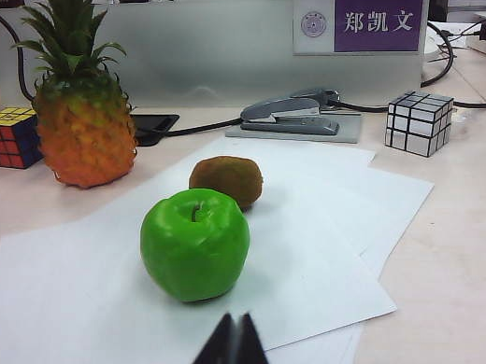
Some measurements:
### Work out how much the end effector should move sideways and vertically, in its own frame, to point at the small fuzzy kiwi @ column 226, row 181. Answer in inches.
Move the gripper 1.6 inches left and 5.7 inches down.

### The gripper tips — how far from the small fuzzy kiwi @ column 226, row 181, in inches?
It's 11.7 inches.

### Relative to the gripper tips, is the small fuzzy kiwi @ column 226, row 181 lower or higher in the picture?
The small fuzzy kiwi @ column 226, row 181 is higher in the picture.

